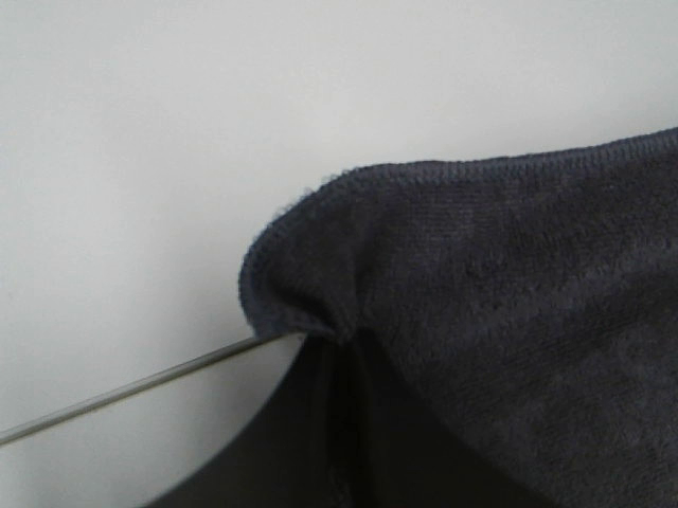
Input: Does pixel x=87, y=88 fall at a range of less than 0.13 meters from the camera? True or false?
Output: false
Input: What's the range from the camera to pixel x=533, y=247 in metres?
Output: 0.184
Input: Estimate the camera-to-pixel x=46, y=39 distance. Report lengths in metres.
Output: 0.251
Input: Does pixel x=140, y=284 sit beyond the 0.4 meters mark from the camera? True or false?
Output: false
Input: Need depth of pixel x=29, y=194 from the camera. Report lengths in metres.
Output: 0.206
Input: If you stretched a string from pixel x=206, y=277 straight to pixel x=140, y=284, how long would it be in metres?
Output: 0.023
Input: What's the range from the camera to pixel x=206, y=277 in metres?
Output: 0.191
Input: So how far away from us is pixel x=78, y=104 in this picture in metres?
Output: 0.231
